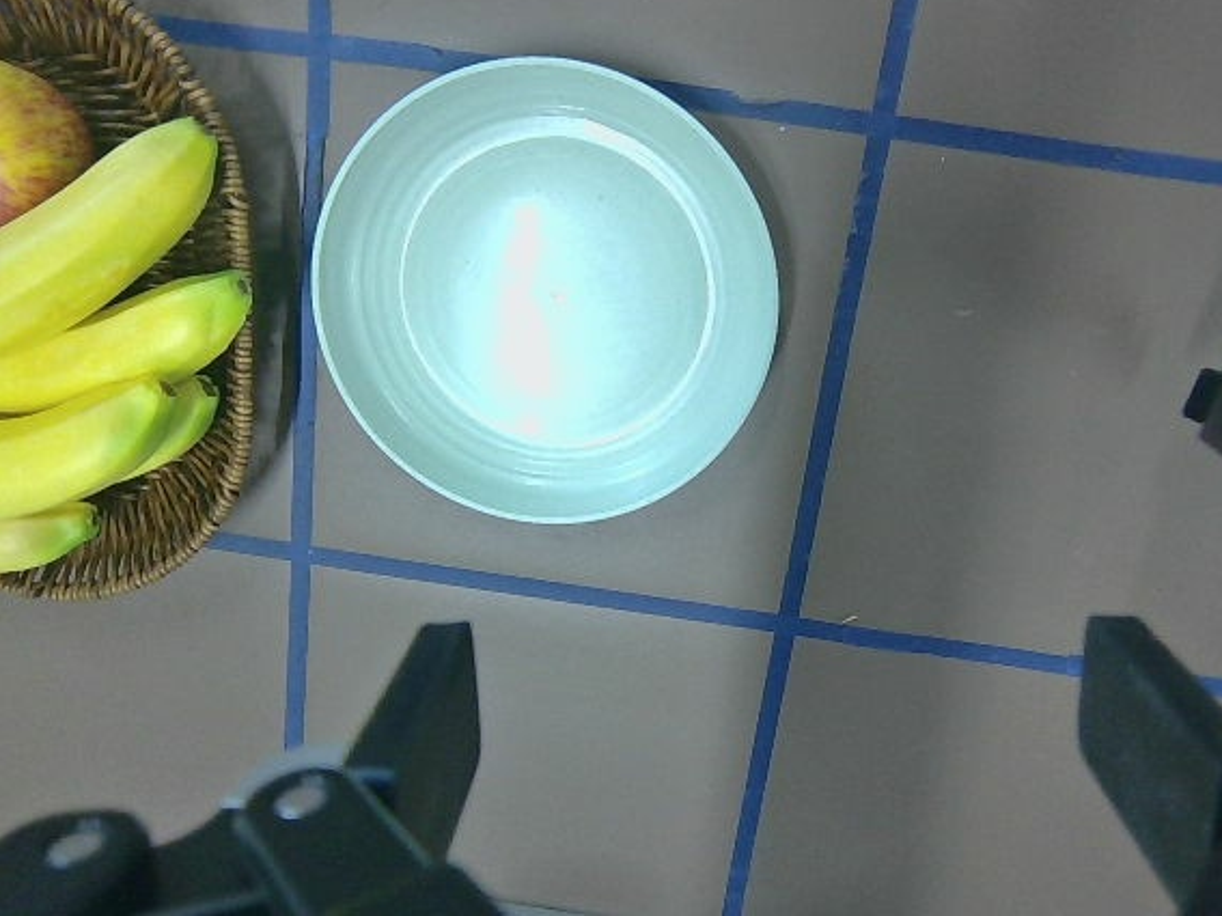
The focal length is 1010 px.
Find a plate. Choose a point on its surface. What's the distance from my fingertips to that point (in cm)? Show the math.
Where the fingertips would meet: at (776, 640), depth ≈ 15.9 cm
Plate: at (546, 274), depth ≈ 44.0 cm
Forward = object depth - fingertip depth = 44.0 - 15.9 = 28.1 cm
Right of the fingertips ≈ -8.0 cm
Down from the fingertips ≈ -9.1 cm
Distance = sqrt(forward^2 + right^2 + down^2) = sqrt(28.1^2 + (-8.0)^2 + (-9.1)^2) = 30.6 cm
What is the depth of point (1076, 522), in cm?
46.9
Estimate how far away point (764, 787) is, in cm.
51.7
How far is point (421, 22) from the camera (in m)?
0.419
